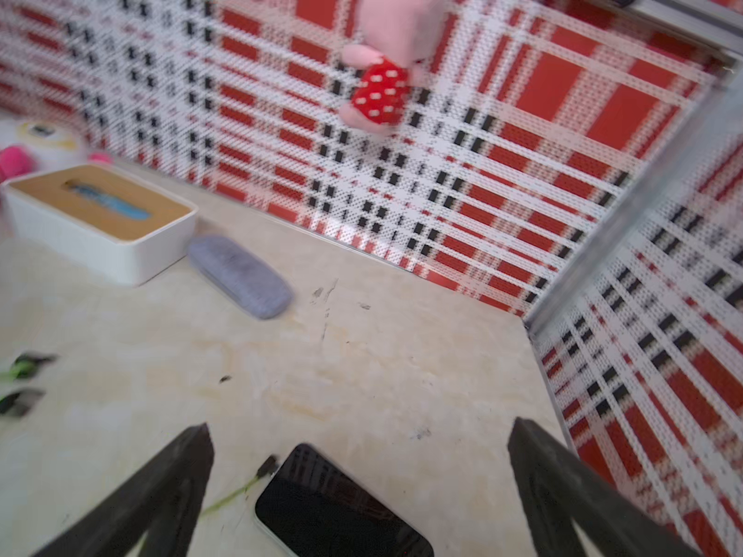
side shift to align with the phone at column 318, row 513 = 3.4 cm left
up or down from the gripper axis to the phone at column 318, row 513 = down
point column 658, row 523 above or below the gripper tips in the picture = below
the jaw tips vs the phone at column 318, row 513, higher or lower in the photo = higher
